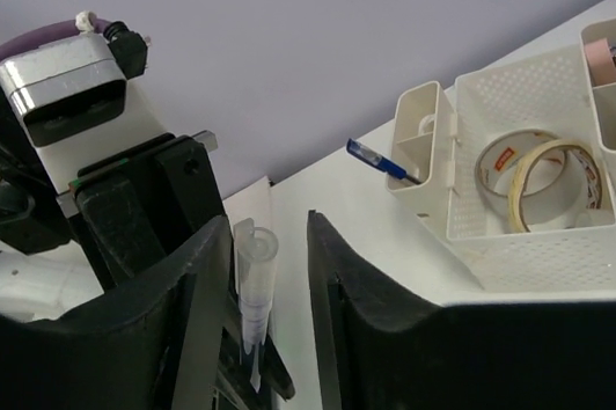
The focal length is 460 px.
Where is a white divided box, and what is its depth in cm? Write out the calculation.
Pixel: (541, 90)
Edges: (473, 73), (526, 289)
Apparent span = sqrt((526 - 473)^2 + (289 - 73)^2) = 222 px
True span ≈ 22.1 cm
Distance from the camera = focal length * true span / apparent span = 460 * 22.1 / 222 = 45.8 cm
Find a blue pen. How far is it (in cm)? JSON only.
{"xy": [366, 154], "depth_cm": 39.9}
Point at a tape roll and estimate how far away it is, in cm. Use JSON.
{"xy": [569, 147], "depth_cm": 40.3}
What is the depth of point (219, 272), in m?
0.11
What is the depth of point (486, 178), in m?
0.48
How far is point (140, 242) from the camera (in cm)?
20.1
